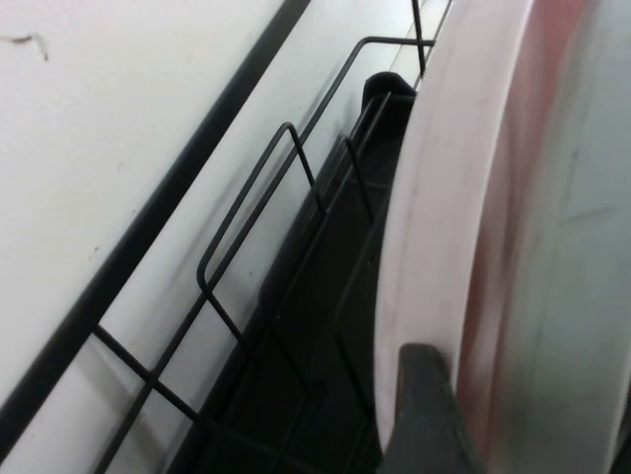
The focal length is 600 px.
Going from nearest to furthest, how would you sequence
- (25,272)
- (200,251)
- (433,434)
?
1. (433,434)
2. (25,272)
3. (200,251)

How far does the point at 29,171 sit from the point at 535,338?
0.13 m

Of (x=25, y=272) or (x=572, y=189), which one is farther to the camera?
(x=25, y=272)

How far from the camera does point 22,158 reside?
6.07 inches

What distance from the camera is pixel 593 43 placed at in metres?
0.10

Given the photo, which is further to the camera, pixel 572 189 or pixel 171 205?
pixel 171 205

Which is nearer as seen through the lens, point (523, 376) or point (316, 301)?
point (523, 376)

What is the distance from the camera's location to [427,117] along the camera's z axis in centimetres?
10.8

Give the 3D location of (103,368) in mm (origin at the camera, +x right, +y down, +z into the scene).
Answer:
(-69, 41, 195)

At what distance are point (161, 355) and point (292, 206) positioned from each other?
96 millimetres

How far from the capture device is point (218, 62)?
0.21m

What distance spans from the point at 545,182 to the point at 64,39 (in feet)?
0.41

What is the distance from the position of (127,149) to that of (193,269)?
60 millimetres

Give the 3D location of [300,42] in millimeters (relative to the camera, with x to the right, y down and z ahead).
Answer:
(-7, -84, 254)

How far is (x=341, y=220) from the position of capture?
0.967 feet

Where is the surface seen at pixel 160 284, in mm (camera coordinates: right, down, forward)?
(-55, 15, 212)

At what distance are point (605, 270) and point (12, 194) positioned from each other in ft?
0.45

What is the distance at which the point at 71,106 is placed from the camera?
0.533 ft

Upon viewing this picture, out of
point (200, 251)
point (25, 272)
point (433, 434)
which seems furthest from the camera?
point (200, 251)

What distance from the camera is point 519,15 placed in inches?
4.11

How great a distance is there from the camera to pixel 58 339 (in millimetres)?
175

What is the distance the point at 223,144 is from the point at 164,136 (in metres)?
0.03

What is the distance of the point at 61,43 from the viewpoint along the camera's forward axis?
0.512ft
